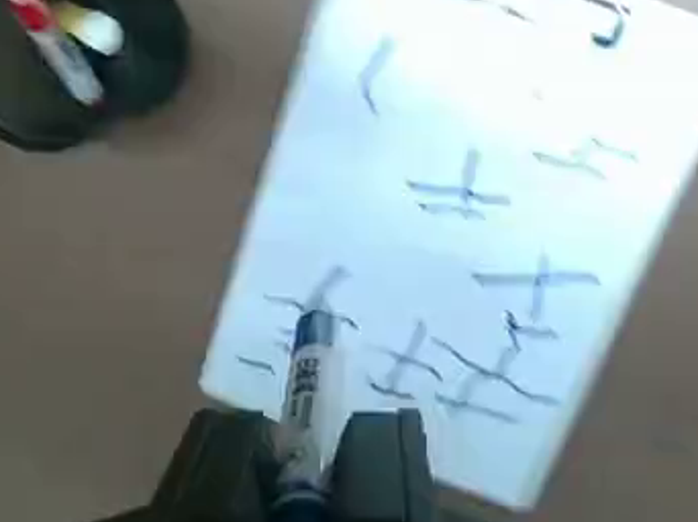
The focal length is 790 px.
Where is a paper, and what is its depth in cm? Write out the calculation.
Location: (478, 174)
Endpoints: (272, 147), (642, 275)
Apparent size = sqrt((642 - 272)^2 + (275 - 147)^2) = 392 px
True size: about 22.4 cm
Depth = focal length * true size / apparent size = 790 * 22.4 / 392 = 45.1 cm
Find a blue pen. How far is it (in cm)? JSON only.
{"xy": [296, 520], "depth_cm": 12.5}
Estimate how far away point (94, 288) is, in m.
0.497
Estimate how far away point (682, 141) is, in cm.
42.8
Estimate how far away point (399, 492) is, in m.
0.118
